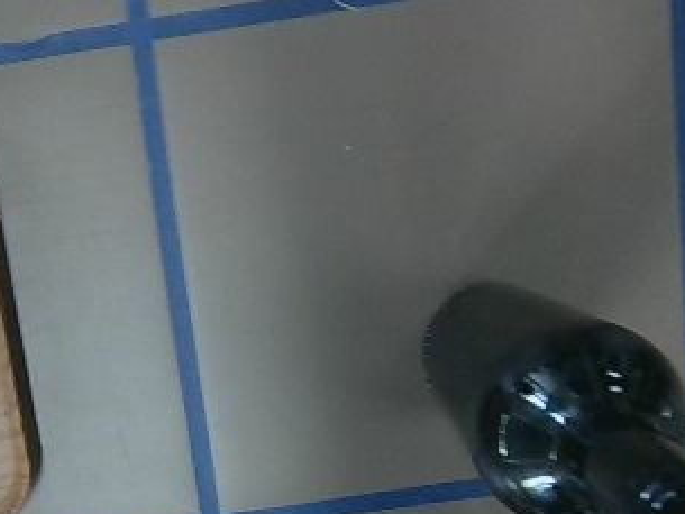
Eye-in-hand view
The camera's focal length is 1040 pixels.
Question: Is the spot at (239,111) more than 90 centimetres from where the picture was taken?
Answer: No

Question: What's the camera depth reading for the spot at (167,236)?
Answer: 49.2 centimetres

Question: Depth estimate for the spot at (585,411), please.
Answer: 33.6 centimetres

